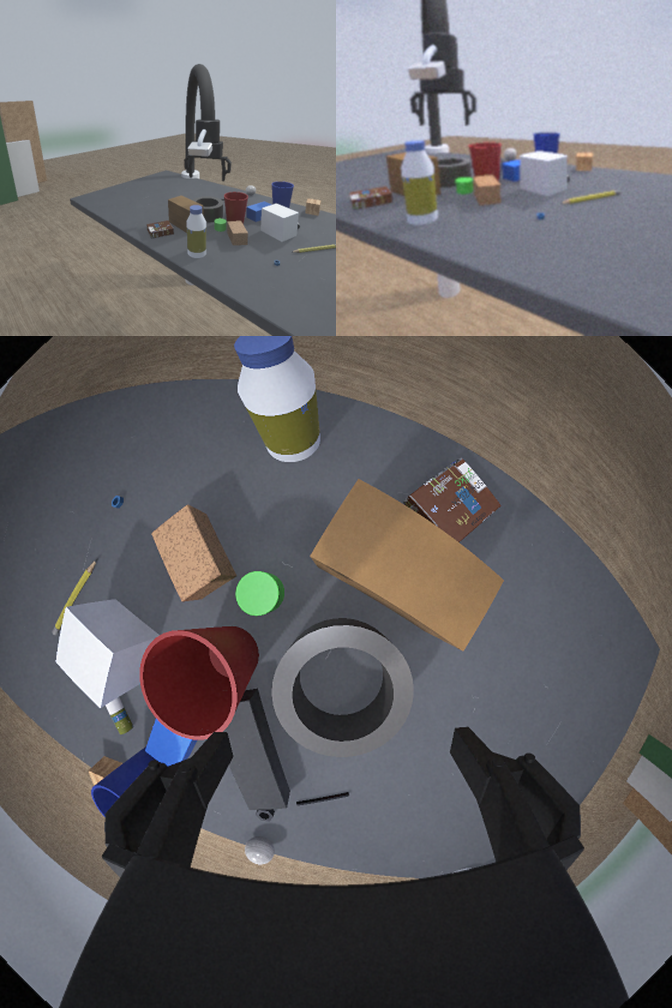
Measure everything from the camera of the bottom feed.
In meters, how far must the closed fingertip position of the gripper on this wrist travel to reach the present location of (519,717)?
0.260

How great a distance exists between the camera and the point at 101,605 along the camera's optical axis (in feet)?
0.633

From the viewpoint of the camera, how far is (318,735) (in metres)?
0.212

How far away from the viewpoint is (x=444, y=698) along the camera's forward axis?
255 mm

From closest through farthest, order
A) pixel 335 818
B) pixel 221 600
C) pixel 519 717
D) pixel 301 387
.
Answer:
1. pixel 301 387
2. pixel 221 600
3. pixel 519 717
4. pixel 335 818

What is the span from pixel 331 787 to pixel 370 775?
0.046 m

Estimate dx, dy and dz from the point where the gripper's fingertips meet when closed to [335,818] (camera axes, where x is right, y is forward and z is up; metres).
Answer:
(-0.003, 0.188, -0.148)

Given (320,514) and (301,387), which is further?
(320,514)

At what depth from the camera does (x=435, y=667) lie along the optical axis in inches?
9.66

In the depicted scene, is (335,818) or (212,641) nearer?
(212,641)

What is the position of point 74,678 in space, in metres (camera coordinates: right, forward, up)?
(-0.243, 0.170, -0.006)

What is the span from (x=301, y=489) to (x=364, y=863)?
0.467 meters

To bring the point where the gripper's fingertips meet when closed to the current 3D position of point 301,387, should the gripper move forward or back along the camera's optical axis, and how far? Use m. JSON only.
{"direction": "back", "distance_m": 0.018}

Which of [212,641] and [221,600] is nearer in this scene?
[212,641]

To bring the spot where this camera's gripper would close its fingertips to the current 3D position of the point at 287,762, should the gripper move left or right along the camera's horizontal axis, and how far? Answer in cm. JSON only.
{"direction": "left", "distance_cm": 5.4}

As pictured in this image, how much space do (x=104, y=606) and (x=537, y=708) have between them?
48.3 centimetres

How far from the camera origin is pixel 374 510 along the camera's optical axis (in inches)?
5.30

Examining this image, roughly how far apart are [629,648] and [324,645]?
0.453 metres

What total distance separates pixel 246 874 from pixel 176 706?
1.695m

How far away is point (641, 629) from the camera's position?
229mm

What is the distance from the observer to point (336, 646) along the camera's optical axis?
7.48 inches

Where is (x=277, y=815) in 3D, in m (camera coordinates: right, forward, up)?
(-0.072, 0.300, -0.177)

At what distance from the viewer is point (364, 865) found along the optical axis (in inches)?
13.25

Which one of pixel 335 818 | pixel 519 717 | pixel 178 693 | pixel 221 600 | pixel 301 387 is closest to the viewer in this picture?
pixel 301 387

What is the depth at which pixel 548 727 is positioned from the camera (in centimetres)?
27.0

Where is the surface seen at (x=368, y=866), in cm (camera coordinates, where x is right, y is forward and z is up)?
(4.8, 33.8, -29.4)

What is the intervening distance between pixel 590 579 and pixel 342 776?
0.382 metres
